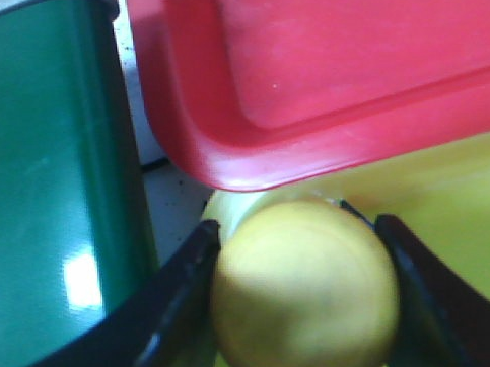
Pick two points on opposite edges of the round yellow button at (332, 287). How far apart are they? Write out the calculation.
Real span ≈ 3.3 cm
Endpoints: (212, 287), (398, 287)
Apparent span = 398 − 212 = 186 px
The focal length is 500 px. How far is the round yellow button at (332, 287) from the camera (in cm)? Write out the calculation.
Distance from the camera = focal length × real span / apparent span = 500 × 3.3 / 186 = 8.9 cm
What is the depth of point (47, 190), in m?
0.12
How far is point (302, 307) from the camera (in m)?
0.09
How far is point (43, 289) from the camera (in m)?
0.12
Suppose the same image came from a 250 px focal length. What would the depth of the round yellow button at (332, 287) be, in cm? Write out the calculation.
Distance from the camera = focal length × real span / apparent span = 250 × 3.3 / 186 = 4.4 cm
